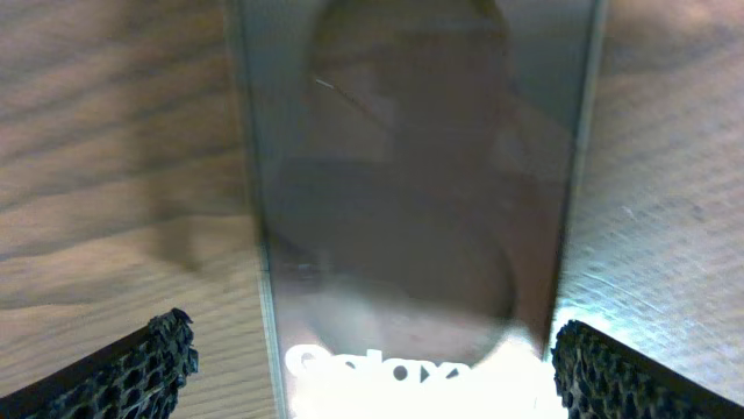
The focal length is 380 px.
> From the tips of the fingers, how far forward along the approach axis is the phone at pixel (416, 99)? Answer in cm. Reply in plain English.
The axial distance from the jaws to the phone is 2.3cm.
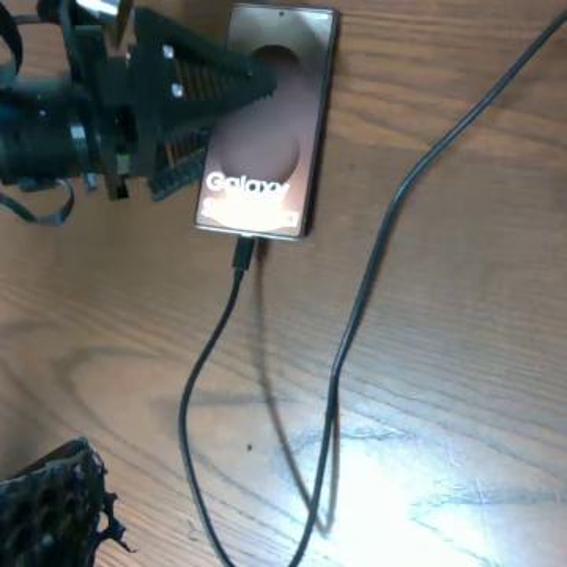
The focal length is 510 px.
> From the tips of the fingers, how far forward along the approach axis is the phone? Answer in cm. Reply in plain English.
The axial distance from the jaws to the phone is 28.2cm.
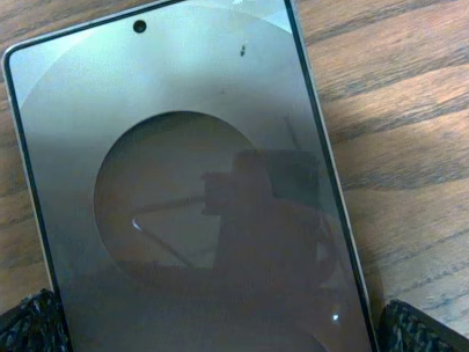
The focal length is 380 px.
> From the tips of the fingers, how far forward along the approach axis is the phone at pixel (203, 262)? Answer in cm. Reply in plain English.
The axial distance from the jaws to the phone is 1.0cm.
